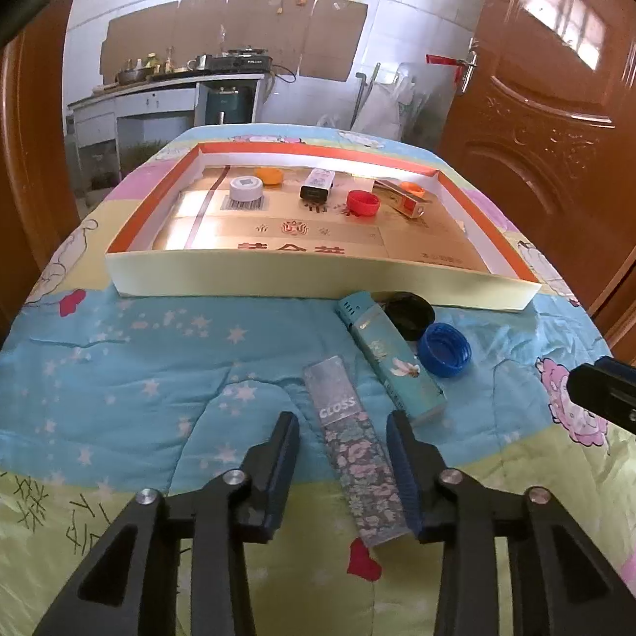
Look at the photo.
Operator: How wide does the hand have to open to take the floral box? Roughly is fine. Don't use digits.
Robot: Two centimetres.
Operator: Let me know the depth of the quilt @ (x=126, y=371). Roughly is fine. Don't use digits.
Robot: Twelve centimetres.
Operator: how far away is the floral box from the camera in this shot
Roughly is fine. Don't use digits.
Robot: Twelve centimetres.
